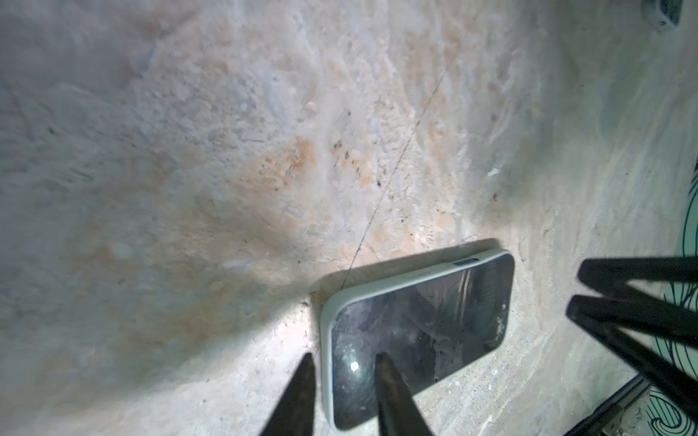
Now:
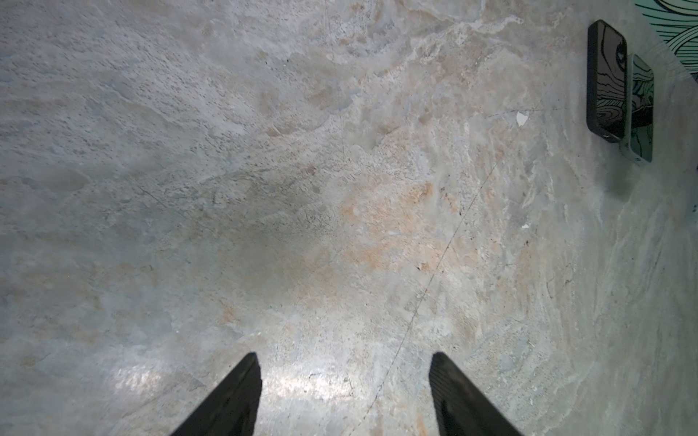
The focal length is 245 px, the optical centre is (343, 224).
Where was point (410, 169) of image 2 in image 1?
[252, 119]
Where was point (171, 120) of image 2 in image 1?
out of view
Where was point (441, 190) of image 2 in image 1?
[334, 148]
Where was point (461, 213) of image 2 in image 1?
[381, 181]
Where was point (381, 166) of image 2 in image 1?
[167, 128]
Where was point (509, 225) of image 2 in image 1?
[467, 177]
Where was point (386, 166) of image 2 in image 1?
[182, 124]
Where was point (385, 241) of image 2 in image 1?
[218, 284]
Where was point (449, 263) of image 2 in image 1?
[364, 273]
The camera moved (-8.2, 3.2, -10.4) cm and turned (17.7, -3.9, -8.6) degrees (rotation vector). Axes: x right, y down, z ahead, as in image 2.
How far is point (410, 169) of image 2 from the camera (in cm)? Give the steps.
In image 1: (252, 119)
Lens distortion: small
With the camera's turn undone = (252, 119) rotated by (-17.7, 3.9, 8.6) degrees = (287, 192)
Parallax in x = 287 − 410 = -123 px
Pixels from centre = 287 − 343 = -56 px
Depth = (focal length × move right − pixels from centre × move ahead) ÷ parallax = (245 × (-8.2) − (-56) × (-10.4)) ÷ (-123) = (-2009 − 582.4) ÷ (-123) = -2591.4 ÷ (-123) = 21.1 cm
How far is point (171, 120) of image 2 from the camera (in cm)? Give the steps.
In image 1: out of view, so can't triangulate
Depth ≈ 14.5 cm
